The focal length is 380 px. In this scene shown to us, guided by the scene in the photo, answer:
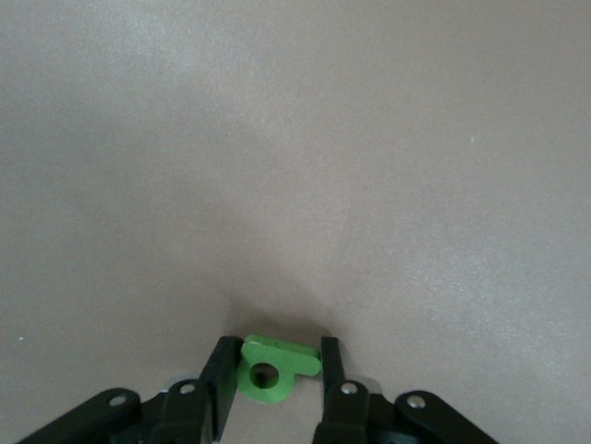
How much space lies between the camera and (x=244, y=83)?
153 millimetres

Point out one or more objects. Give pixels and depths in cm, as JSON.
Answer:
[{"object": "green looped letter", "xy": [267, 363], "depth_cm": 15.1}]

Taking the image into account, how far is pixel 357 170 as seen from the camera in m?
0.153

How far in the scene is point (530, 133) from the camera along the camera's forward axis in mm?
152

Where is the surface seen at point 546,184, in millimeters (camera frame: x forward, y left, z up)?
(153, -102, 15)

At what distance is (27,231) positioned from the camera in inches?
6.12

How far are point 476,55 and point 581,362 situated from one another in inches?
5.27

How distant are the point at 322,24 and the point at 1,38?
0.128 meters

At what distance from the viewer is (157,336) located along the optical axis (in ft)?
0.511

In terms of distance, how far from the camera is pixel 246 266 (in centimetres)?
15.5

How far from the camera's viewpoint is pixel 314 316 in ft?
0.509

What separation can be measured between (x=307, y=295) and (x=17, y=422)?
0.132 m

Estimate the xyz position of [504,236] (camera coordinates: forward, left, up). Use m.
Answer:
(0.153, -0.085, -0.006)

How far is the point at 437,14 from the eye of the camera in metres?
0.152

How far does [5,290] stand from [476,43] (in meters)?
0.216
